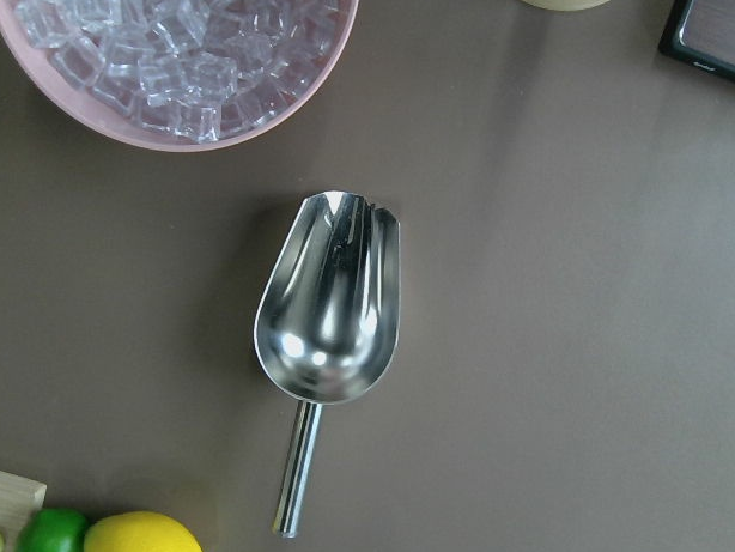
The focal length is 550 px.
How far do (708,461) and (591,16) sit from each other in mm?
361

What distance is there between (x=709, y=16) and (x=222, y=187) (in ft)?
1.221

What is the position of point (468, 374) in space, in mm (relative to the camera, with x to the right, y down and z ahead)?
(78, 76, 428)

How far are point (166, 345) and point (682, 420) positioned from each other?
0.409 meters

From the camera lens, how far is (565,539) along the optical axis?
0.449m

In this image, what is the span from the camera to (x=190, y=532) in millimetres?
435

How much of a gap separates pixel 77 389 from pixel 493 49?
0.397m

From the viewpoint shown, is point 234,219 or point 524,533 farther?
point 524,533

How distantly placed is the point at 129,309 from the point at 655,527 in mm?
453

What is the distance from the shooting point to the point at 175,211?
40.4cm

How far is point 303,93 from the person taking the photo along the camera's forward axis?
0.314 metres

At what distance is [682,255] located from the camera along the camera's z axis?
42.3cm

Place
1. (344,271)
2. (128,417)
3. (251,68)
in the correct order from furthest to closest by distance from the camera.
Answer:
(128,417)
(344,271)
(251,68)

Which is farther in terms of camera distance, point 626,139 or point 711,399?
point 711,399

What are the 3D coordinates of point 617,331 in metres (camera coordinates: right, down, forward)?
(0.194, 0.043, 0.429)

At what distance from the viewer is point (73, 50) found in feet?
1.050

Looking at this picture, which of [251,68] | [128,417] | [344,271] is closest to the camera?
[251,68]

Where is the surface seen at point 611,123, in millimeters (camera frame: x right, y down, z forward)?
(181, -113, 409)

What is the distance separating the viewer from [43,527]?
15.50 inches

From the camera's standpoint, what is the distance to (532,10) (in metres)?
0.396

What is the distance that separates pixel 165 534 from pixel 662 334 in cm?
40.1

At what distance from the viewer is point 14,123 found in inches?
15.45

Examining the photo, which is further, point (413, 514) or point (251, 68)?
point (413, 514)
